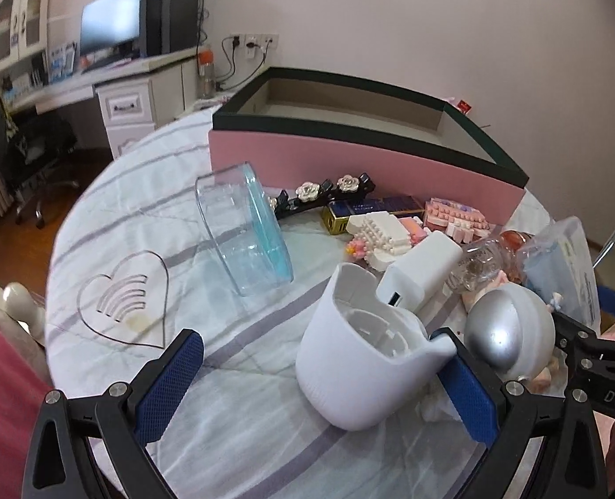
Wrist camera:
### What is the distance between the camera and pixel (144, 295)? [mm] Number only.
127

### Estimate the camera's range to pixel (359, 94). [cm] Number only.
34.9

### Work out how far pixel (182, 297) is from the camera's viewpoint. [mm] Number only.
131

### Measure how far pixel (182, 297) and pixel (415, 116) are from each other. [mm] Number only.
402

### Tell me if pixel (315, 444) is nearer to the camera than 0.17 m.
yes

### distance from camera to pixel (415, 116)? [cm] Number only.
36.2

